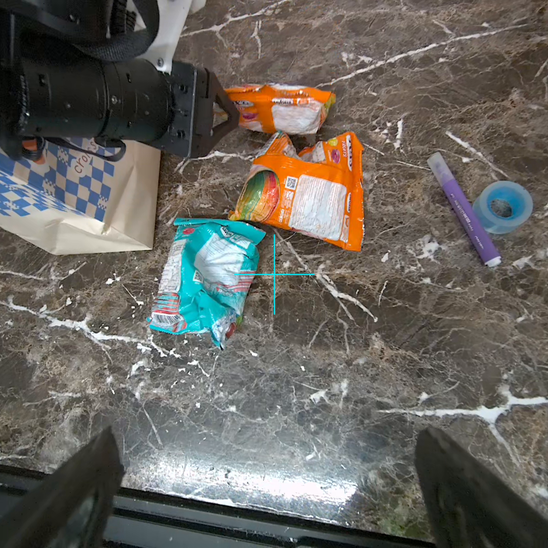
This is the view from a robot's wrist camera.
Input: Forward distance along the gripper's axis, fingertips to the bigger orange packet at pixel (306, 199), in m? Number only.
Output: 0.271
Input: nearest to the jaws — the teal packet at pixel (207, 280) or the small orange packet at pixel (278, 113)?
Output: teal packet
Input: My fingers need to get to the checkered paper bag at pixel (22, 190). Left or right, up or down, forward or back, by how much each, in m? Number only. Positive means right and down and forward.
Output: [-0.221, -0.027, 0.209]
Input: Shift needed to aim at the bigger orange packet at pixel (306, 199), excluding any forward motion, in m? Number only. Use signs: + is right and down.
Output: [0.038, -0.004]
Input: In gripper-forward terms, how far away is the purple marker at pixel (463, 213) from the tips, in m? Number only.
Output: 0.264
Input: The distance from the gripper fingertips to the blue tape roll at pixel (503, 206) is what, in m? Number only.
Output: 0.363
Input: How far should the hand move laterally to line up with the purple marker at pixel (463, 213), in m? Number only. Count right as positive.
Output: 0.208
